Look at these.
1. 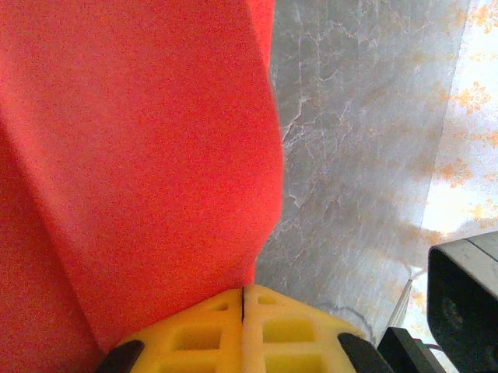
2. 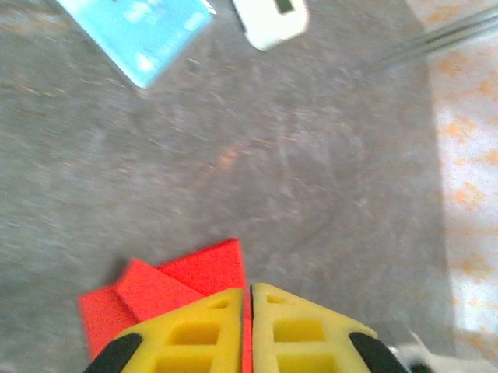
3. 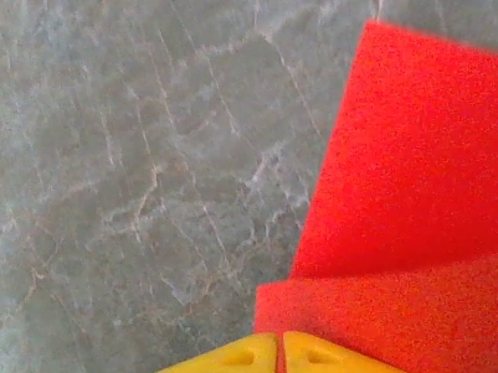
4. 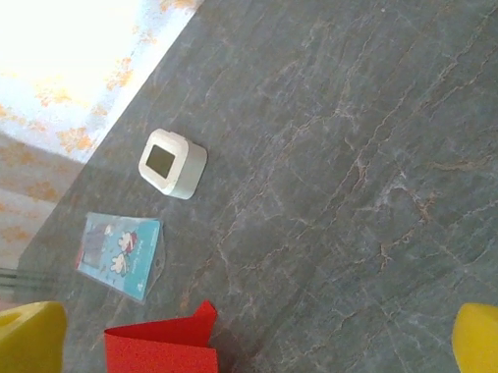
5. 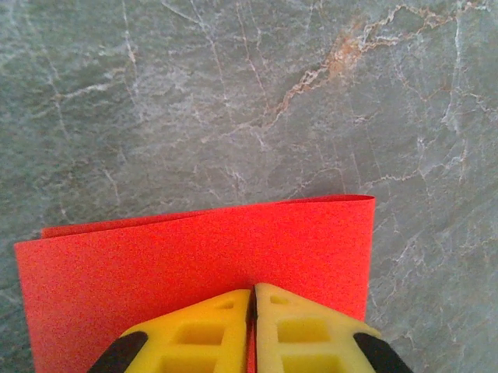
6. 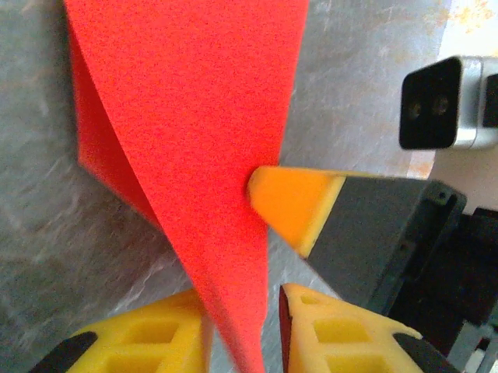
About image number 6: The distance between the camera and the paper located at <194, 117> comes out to 99 mm.
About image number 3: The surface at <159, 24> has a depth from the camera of 144 mm.
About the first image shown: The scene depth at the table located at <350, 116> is 151 mm.
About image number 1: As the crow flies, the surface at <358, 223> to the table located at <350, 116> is 82 mm.
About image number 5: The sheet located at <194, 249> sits 79 mm from the camera.
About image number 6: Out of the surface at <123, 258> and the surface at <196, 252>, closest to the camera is the surface at <123, 258>.
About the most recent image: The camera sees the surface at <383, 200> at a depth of 113 mm.
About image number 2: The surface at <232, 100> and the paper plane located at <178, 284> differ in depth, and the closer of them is the paper plane located at <178, 284>.
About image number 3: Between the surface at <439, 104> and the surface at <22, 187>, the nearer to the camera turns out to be the surface at <439, 104>.
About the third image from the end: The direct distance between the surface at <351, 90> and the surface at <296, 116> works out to 49 mm.
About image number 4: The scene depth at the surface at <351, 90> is 259 mm.
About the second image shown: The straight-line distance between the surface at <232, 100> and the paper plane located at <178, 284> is 127 mm.
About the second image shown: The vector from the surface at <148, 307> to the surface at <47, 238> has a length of 55 mm.
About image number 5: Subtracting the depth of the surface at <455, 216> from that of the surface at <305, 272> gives -50 mm.
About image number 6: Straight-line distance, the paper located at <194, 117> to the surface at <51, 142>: 43 mm.
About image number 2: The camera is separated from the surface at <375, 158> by 386 mm.
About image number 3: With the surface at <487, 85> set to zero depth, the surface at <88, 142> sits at 99 mm.
